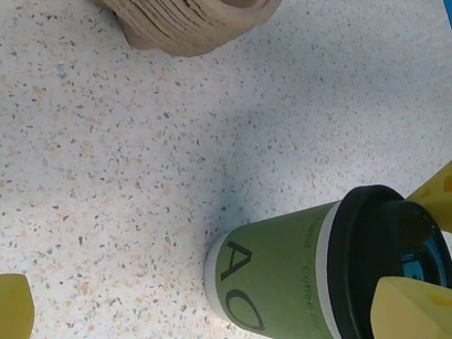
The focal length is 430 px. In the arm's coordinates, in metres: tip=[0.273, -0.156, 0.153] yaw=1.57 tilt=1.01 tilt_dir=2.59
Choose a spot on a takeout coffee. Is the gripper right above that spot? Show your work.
Takeout coffee: pixel (284, 278)
Where the gripper would land: (8, 290)
Gap right in the picture ≈ 0.105 m
Gap up in the picture ≈ 0.006 m
Picture right, in the arm's axes = (cos(yaw), sin(yaw)) = (cos(1.57), sin(1.57)) = (0.001, 1.000)
Picture up, in the arm's axes = (-sin(yaw), cos(yaw)) = (-1.000, 0.001)
Move = gap right × picture right + gap up × picture up = 0.105 × (0.001, 1.000) + 0.006 × (-1.000, 0.001) = (-0.006, 0.105) m
New position = tip + move = (0.273, -0.156) + (-0.006, 0.105) = (0.267, -0.051) m
Distance to move = √((-0.006)² + 0.105²) = 0.105 m
Lined up (within 0.02 m)? 0.105 ≥ 0.02, so no
